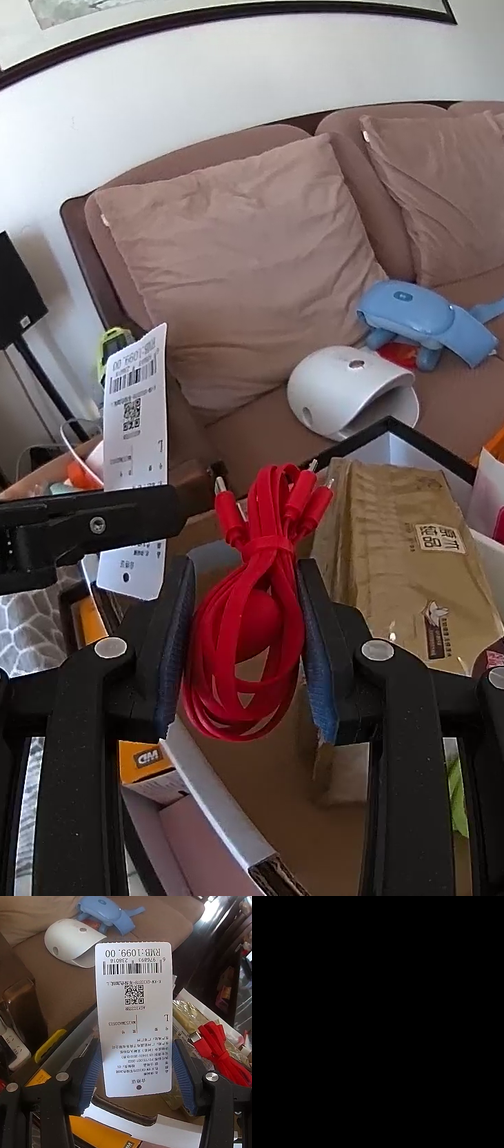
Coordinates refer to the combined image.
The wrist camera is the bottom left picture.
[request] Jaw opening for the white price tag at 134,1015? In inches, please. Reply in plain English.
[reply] 1.9 inches, roughly.
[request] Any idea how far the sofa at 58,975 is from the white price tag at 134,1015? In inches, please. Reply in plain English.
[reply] 18.9 inches or so.
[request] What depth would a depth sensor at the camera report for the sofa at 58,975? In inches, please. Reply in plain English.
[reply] The camera is 20.3 inches from the sofa at 58,975.
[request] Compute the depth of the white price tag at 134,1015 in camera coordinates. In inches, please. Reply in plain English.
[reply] That's 4.4 inches.
